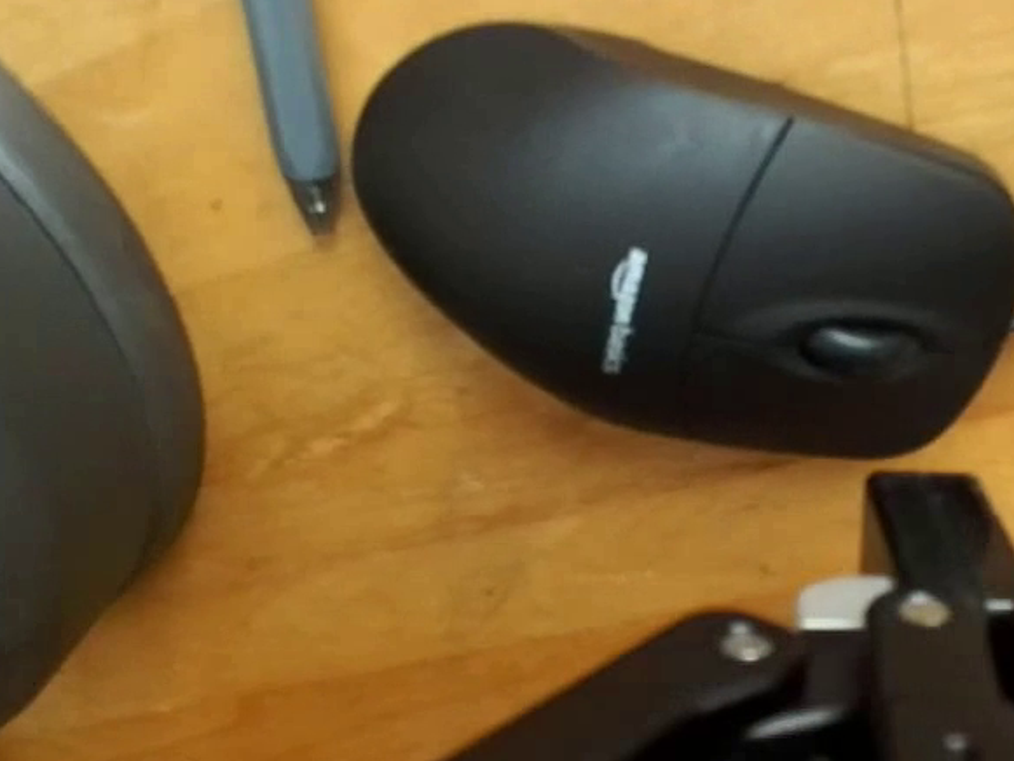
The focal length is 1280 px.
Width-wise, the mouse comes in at 6cm.
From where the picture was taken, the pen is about 19cm away.
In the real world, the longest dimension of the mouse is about 10cm.
